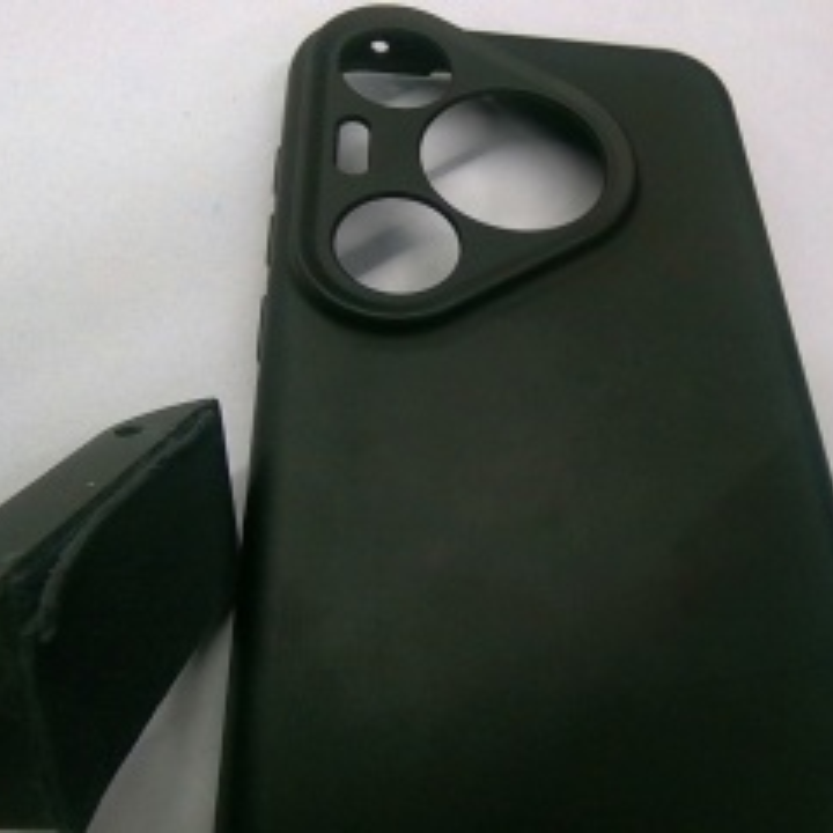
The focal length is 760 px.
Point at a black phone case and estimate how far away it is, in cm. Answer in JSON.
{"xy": [553, 633], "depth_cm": 8.8}
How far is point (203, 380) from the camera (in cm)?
10.7
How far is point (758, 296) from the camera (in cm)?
11.5
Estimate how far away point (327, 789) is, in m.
0.077
